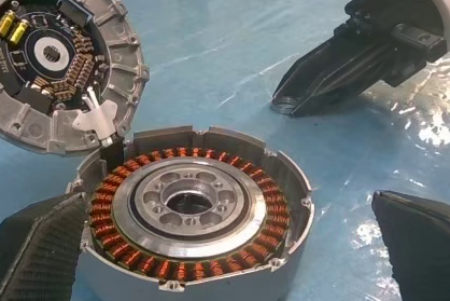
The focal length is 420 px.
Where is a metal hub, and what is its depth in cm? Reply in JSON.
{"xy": [180, 207], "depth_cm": 16.6}
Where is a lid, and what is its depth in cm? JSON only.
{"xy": [39, 51], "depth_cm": 17.5}
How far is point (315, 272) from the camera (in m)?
0.179
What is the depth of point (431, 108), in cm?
29.3
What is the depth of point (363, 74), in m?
0.265
